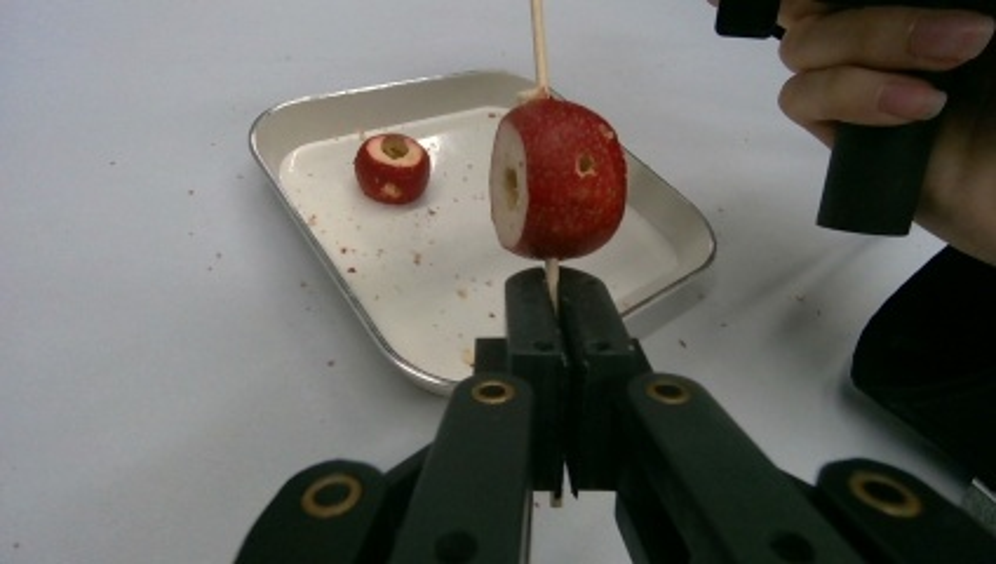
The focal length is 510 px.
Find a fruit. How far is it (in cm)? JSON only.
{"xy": [393, 165], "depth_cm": 19.3}
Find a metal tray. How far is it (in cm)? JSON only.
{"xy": [416, 262], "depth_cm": 18.6}
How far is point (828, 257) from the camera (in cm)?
25.0
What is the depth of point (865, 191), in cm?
14.6
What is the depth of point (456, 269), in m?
0.188
